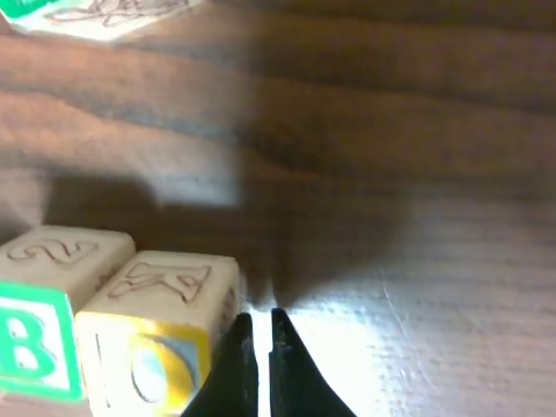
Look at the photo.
Q1. distance from camera to the surface at 73,124? No need to be exact. Spell it out.
A1. Nine centimetres.

Q2. Between the surface at 528,243 and the surface at 73,124, what's the distance? No need to be exact. Spell it out.
A2. Twelve centimetres.

Q3. the depth at the surface at 295,161? No need to be exact. Spell it out.
A3. Nine centimetres.

